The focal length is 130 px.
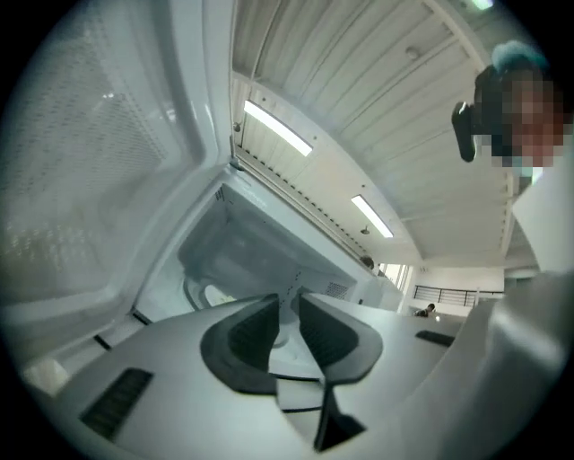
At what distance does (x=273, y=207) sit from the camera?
0.174 meters

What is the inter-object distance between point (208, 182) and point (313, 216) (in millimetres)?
3352

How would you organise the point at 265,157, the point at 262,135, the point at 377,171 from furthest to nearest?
1. the point at 265,157
2. the point at 262,135
3. the point at 377,171

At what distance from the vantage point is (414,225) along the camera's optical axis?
206.9 cm

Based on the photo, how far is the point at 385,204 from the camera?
2.007 m

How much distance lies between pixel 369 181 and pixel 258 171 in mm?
2343

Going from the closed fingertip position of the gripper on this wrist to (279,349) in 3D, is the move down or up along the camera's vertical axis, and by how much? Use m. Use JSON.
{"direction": "down", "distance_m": 0.150}

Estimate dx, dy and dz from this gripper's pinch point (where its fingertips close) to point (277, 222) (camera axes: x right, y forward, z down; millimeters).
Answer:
(-23, 66, -63)

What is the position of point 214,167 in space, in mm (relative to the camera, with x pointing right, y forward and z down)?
(-77, 123, -64)

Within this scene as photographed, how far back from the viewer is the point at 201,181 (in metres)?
0.118

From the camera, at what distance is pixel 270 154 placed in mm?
2605

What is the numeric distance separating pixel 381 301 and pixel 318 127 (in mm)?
1924

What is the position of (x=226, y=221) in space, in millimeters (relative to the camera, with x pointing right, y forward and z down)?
(-171, 349, -22)

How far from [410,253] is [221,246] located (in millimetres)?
3986

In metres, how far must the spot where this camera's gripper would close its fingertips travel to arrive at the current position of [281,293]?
0.338

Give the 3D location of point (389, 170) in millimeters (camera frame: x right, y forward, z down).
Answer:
(1421, 1565, -836)

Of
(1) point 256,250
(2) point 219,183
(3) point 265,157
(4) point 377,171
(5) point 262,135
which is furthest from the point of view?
(3) point 265,157

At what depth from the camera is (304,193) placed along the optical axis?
3.195 metres

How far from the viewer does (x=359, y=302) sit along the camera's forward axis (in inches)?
8.41

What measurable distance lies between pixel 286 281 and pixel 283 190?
2.942 meters

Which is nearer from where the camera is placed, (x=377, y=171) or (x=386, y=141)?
(x=386, y=141)

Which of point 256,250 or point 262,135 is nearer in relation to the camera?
point 256,250

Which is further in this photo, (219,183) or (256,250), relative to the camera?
(256,250)

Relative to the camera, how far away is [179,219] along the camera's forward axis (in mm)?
119

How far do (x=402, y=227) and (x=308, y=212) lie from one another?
2.119 metres

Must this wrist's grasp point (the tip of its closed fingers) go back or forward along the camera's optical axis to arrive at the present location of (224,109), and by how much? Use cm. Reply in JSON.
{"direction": "back", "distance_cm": 3.3}

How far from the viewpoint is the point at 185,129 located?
0.066m
